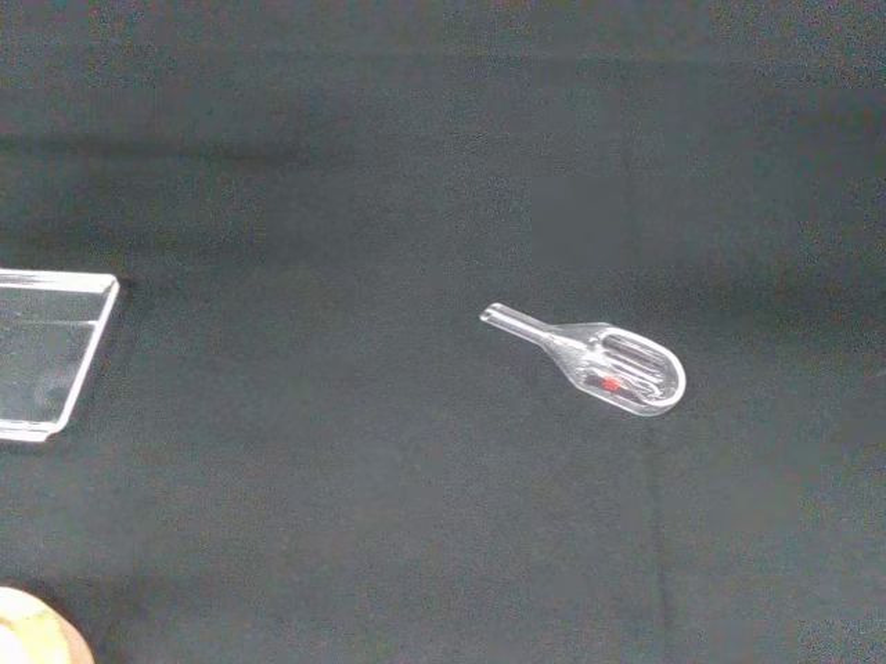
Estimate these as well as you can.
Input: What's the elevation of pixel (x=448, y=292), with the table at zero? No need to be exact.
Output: Its height is 0 millimeters.
